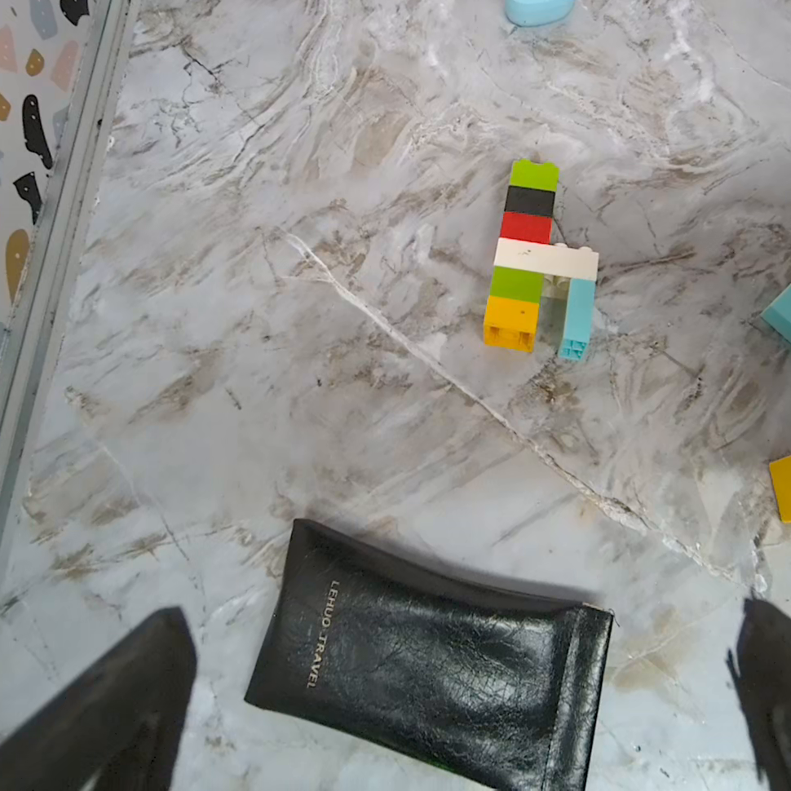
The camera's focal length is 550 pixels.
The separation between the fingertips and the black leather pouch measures 9 in.
